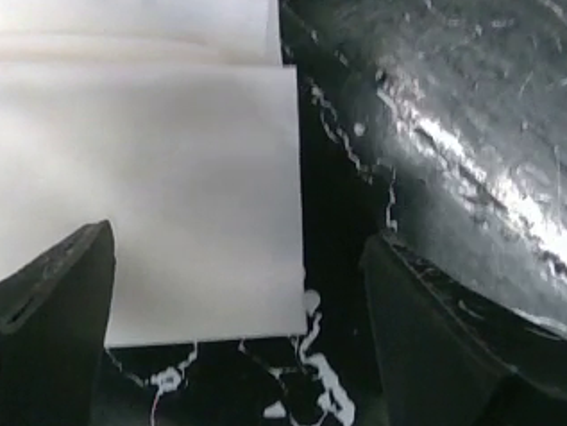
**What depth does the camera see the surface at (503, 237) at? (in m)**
around 0.154 m

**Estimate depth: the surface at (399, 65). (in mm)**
around 150 mm

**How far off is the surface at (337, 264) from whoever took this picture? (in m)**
around 0.156 m

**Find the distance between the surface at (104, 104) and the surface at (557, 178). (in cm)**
around 9.8 cm

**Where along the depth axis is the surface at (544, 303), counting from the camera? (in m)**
around 0.155 m

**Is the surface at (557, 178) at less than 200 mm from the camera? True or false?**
true

